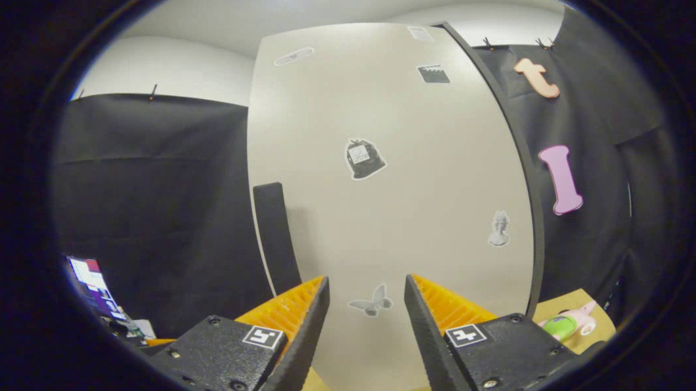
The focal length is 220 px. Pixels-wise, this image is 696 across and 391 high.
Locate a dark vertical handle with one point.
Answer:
[276, 234]

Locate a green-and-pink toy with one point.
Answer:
(565,324)

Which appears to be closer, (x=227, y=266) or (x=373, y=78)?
(x=373, y=78)

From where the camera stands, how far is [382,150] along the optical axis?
0.838 feet

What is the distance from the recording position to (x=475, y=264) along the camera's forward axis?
218mm

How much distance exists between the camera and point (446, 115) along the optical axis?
0.242 meters

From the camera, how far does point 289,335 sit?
0.242 ft

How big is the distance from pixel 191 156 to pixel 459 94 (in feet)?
3.946

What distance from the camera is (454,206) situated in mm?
231

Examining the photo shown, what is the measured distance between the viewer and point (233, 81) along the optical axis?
1289 millimetres

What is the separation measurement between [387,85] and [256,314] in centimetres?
32.5

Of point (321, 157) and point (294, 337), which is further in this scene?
point (321, 157)

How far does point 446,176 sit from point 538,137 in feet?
2.348

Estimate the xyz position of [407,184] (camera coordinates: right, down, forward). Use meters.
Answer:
(0.071, -0.016, 0.246)

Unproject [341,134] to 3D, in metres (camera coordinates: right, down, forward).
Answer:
(-0.010, -0.091, 0.268)

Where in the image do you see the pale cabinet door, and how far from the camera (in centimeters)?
(394, 218), 24.5 centimeters

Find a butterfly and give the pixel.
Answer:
(373, 306)

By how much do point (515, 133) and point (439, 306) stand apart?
0.281m

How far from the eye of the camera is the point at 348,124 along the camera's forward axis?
268 mm

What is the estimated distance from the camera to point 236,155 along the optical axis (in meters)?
0.903
